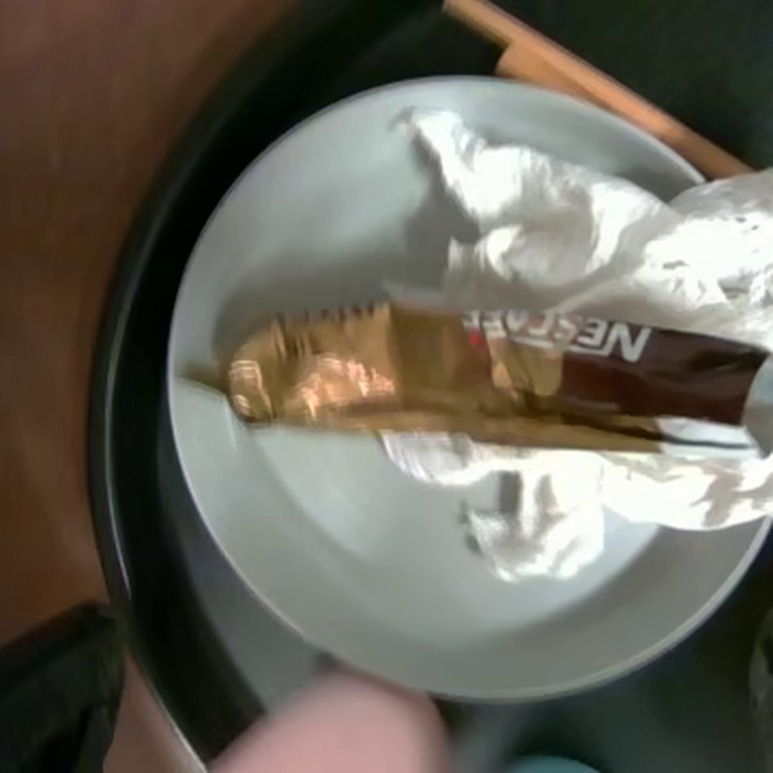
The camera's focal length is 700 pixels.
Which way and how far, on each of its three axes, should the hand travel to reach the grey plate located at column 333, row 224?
Roughly 31 millimetres left, 28 millimetres up and 140 millimetres forward.
